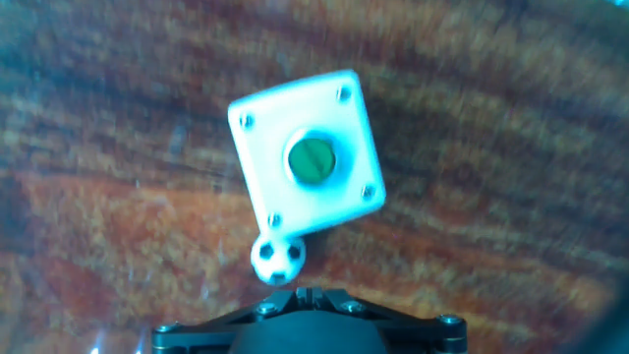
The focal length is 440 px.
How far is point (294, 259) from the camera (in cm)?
28.1
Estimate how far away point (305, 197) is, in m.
0.232
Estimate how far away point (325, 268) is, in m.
0.316
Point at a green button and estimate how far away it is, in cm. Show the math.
Position in the image: (311, 155)
Opposite edges: (288, 161), (335, 161)
Size in pixels = 335 - 288 = 47 px
True size ~ 2.3 cm
Depth = focal length * true size / size in pixels = 440 * 2.3 / 47 = 21.5 cm
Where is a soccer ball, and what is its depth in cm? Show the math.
Position in the image: (278, 254)
Opposite edges: (250, 259), (304, 263)
Size in pixels = sqrt((304 - 250)**2 + (263 - 259)**2) = 54 px
True size ~ 3.4 cm
Depth = focal length * true size / size in pixels = 440 * 3.4 / 54 = 27.7 cm
